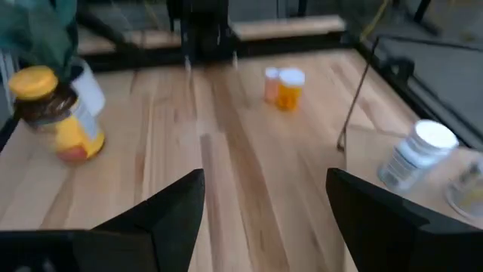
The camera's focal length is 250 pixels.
<question>In a left-to-right scan of the image, is the white bottle at (426, 146) met after or before the midpoint?</question>
<answer>after</answer>
<question>Looking from the bottom of the picture upward, is the small pink-orange bottle at (270, 71) seen later than the white bottle at (426, 146)?</question>
<answer>yes</answer>
<question>If this were one lens of a stereo pair, which would show the larger disparity between left and right images: the small pink-orange bottle at (270, 71) or the white bottle at (426, 146)?</question>
<answer>the white bottle</answer>
<question>If you scatter-plot the objects' pixel coordinates on matplotlib's default y-up axes without inverting them, which of the white bottle at (426, 146) or the white cap at (290, 75) is plotted lower?</question>
<answer>the white cap</answer>
<question>Turning the photo 90 degrees so its right edge becomes the bottom, would the white bottle at (426, 146) be below or above the gripper?</question>
<answer>below</answer>
